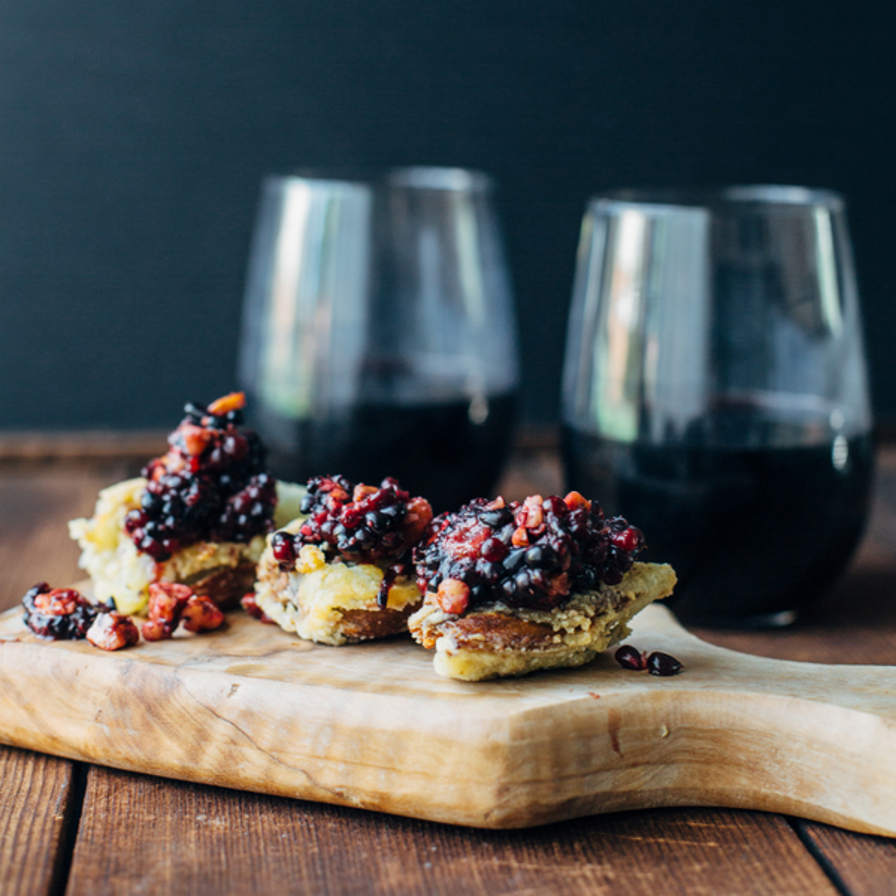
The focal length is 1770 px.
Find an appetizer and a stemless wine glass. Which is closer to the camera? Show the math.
Appetizer: at (530, 587), depth: about 38.2 cm
Stemless wine glass: at (722, 390), depth: about 48.6 cm
Compare the depths: 38.2 < 48.6
Closer to the camera: appetizer
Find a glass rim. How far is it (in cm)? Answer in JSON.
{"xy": [717, 199], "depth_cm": 50.2}
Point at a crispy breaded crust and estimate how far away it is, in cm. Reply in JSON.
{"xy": [536, 629], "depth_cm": 38.9}
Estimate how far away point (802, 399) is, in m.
0.486
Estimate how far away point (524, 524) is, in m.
0.390
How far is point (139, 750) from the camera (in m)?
0.399
